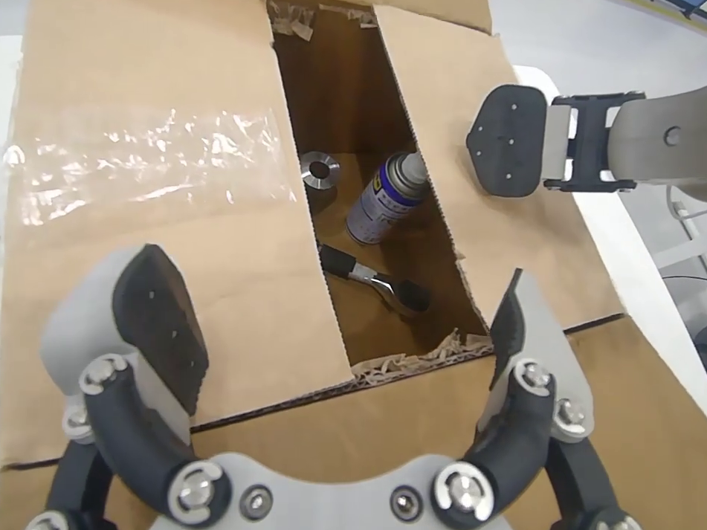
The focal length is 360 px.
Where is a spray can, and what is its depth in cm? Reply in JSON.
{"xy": [398, 188], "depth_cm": 26.6}
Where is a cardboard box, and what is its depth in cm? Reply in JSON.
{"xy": [166, 114], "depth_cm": 15.7}
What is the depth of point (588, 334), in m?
0.18
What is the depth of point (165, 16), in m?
0.17
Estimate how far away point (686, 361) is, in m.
0.45
